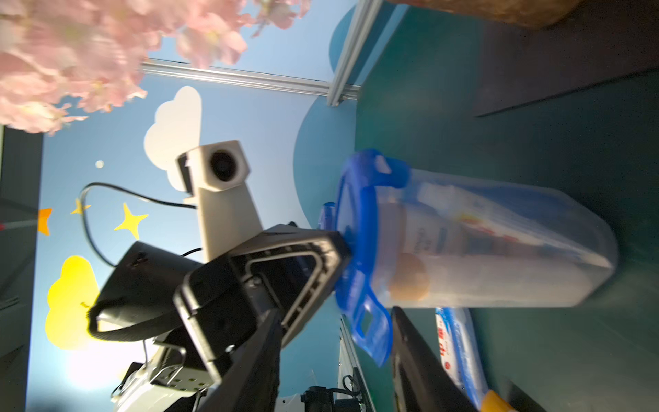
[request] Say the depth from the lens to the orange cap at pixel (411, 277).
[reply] Close to 11.1 centimeters.
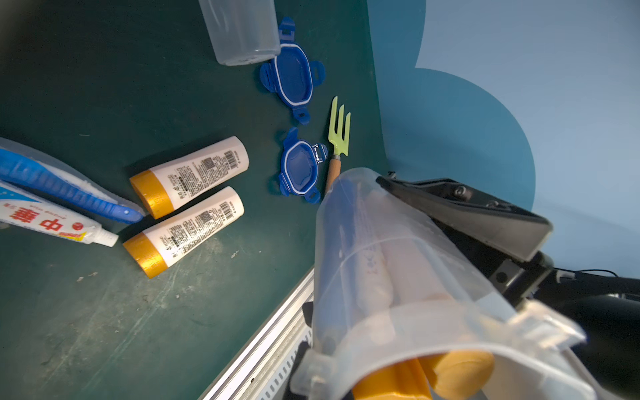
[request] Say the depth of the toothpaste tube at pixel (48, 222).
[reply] Close to 16.2 centimeters.
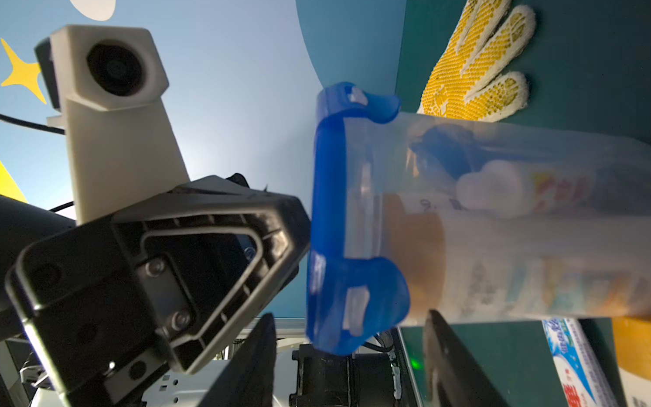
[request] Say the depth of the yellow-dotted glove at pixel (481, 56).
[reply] Close to 23.4 centimeters.
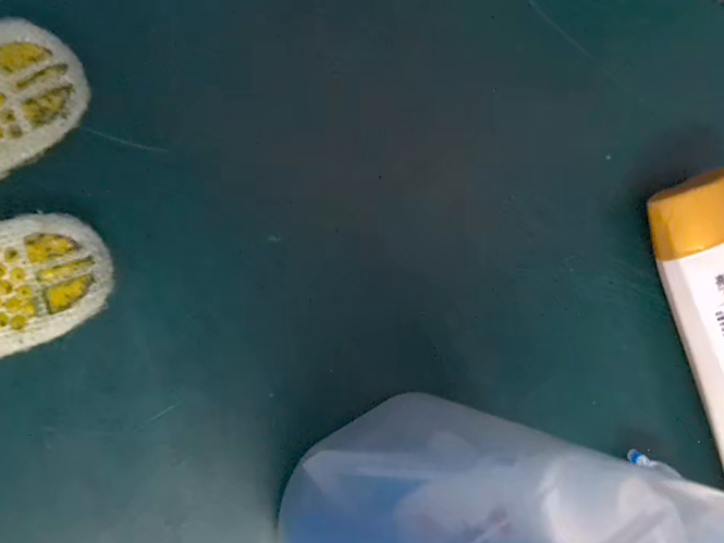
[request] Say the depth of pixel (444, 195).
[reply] Close to 21.7 centimeters.
